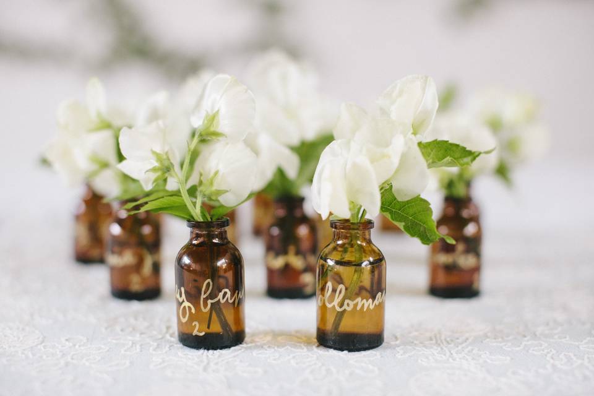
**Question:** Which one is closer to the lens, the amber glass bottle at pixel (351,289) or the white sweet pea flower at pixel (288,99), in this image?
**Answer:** the amber glass bottle

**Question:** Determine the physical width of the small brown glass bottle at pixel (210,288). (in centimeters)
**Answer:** Something like 3.2 cm.

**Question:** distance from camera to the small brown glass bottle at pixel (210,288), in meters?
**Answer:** Approximately 0.452 m.

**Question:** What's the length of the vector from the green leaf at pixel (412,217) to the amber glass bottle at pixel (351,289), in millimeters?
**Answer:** Estimated: 44 mm.

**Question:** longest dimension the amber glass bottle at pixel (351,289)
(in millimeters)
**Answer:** It measures roughly 60 mm.

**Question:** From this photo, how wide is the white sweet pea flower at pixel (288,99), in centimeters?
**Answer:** 4.1 cm

